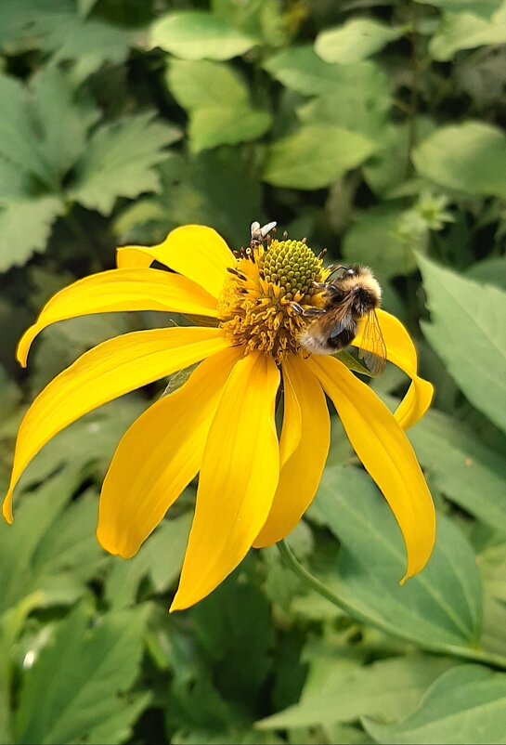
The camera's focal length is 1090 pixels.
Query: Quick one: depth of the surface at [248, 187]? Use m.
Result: 0.321 m.
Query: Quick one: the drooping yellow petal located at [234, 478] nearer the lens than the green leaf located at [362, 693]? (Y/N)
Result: Y
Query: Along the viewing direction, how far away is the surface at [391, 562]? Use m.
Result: 0.227 m.
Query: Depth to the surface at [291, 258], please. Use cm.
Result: The depth is 18.3 cm.
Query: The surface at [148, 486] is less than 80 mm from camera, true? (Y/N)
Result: N
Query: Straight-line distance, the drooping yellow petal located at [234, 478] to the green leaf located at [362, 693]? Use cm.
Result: About 8.4 cm apart.
